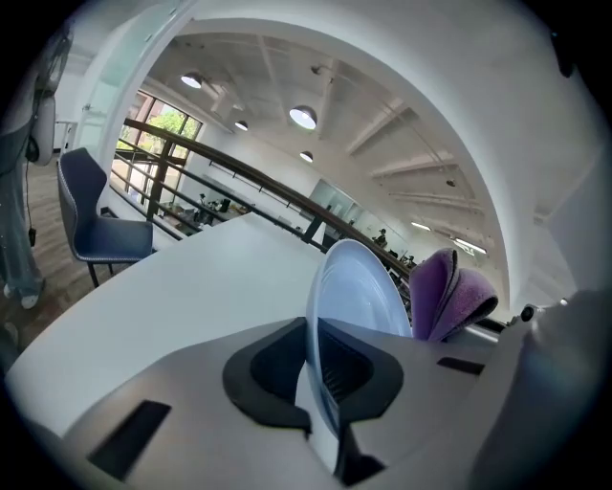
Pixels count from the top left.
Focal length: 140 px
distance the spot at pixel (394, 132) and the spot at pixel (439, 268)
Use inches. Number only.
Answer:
188.9
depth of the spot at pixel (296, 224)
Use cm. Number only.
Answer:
655.9
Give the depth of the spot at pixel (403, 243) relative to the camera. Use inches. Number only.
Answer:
265.4
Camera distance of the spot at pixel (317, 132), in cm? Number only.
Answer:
483.7
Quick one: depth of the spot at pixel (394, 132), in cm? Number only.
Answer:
293.0
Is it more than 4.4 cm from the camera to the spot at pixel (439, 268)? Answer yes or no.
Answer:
yes
